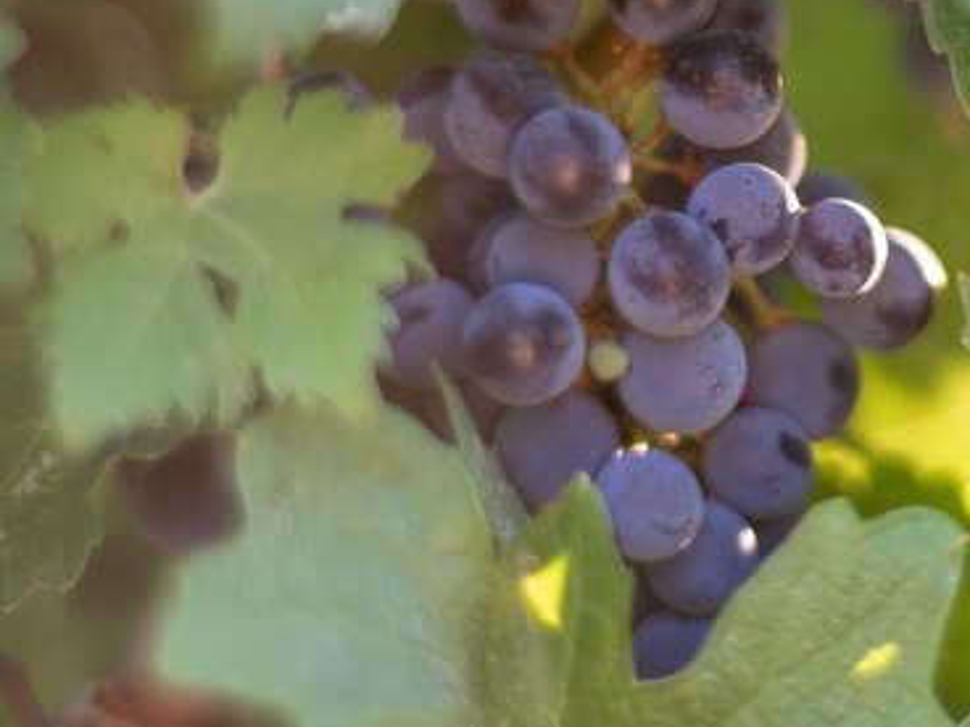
Distance (the single grape at pixel <536, 256>, the vine leaf at pixel <220, 259>) (millimetres) = 51
camera depth of the single grape at pixel <536, 256> (millimetres) = 405
the grape cluster camera distance (millimetres) = 401
the vine leaf at pixel <220, 259> depth (from camera) (millimetres) = 362
the point at <133, 51> camera depth (millimetres) = 412
